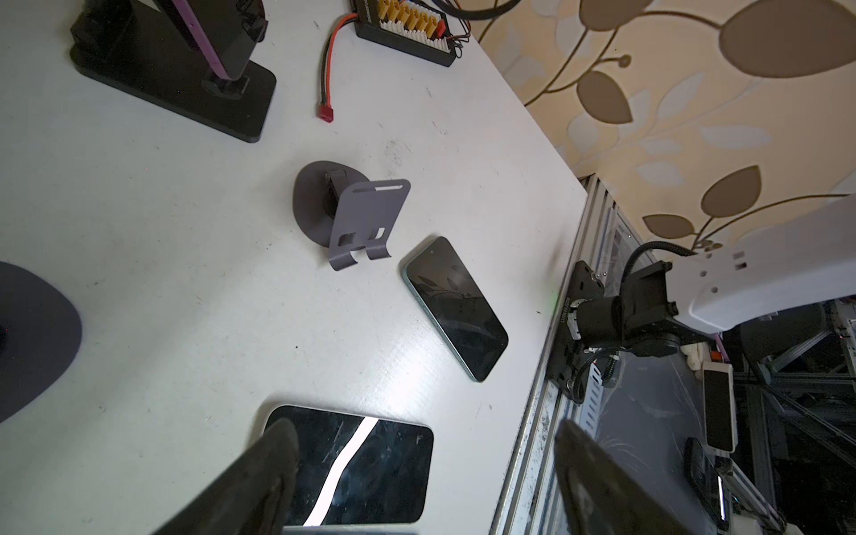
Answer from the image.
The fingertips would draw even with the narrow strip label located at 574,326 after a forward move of 270 mm.
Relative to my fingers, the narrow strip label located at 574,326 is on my right.
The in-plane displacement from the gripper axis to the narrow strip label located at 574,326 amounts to 206 mm right and 165 mm down.
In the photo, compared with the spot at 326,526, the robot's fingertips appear higher.
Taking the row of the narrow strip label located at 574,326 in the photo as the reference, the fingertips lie below it.
